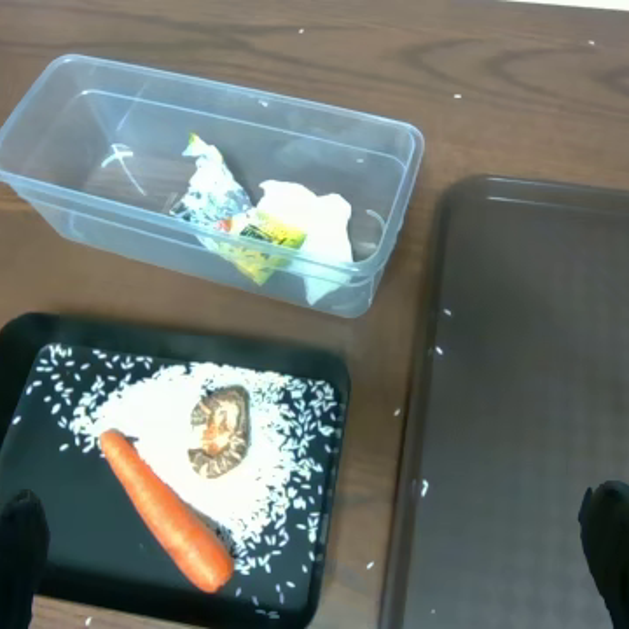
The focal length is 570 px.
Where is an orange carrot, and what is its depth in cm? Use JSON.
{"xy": [189, 540], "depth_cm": 36.6}
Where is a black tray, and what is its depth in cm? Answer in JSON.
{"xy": [110, 568], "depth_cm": 38.4}
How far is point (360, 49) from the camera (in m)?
0.587
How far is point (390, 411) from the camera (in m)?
0.422
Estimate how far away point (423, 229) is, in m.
0.487
